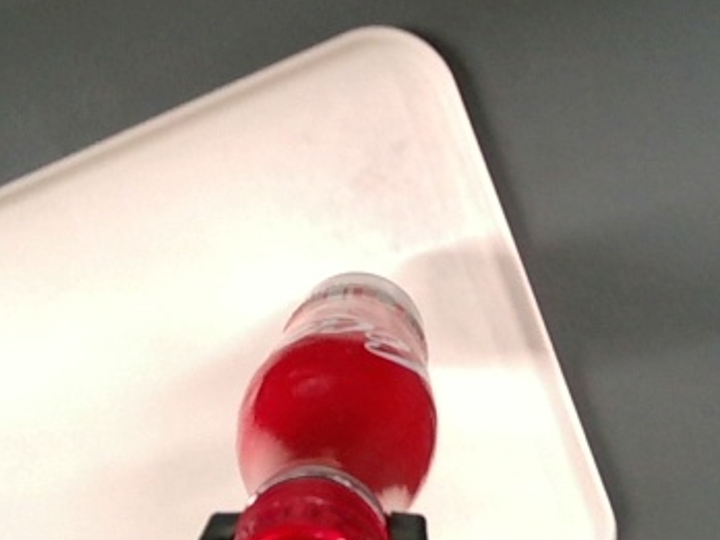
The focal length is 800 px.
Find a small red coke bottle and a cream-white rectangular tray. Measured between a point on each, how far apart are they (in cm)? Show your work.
Small red coke bottle: pixel (338, 418), depth ≈ 18.0 cm
Cream-white rectangular tray: pixel (11, 379), depth ≈ 39.7 cm
Offset across the image ≈ 16.9 cm
Depth offset = 39.7 − 18.0 = 21.7 cm
Straight-line distance = √(offset across the image² + depth offset²) = √(16.9² + 21.7²) = 27.5 cm
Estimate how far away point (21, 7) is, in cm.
35.8
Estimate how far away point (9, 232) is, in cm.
38.2
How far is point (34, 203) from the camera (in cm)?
37.7
